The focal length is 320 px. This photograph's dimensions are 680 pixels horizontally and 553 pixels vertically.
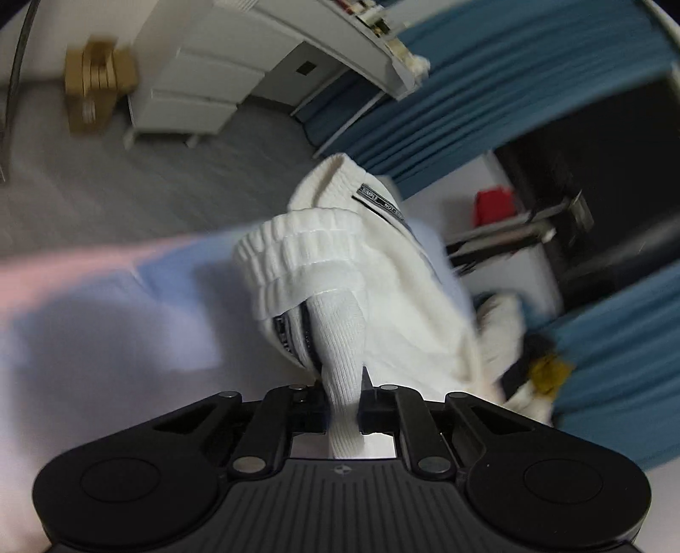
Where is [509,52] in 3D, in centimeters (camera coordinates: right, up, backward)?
(95.3, 141.6, -122.0)

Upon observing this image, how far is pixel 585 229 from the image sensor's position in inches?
60.16

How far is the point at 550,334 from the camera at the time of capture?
57.52 inches

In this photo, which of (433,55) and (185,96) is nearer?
(185,96)

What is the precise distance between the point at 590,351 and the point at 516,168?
1.20 metres

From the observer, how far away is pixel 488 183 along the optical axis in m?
1.62

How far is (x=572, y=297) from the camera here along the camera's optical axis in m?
1.65

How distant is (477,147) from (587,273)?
1051mm

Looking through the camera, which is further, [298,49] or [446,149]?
[446,149]

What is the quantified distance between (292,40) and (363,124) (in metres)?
1.01

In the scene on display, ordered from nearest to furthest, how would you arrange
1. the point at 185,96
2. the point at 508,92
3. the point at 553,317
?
the point at 185,96 < the point at 508,92 < the point at 553,317

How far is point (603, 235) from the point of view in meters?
1.48

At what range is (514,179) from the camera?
63.73 inches

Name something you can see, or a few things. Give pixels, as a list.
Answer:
- white knit garment [340, 272]
- pastel duvet [97, 323]
- cardboard box [95, 85]

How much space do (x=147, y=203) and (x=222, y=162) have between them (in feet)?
1.52

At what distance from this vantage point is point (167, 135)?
1.07m

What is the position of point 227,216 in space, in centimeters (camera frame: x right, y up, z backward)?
(-46.9, 33.8, -120.3)

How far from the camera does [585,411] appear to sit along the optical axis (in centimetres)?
155.5
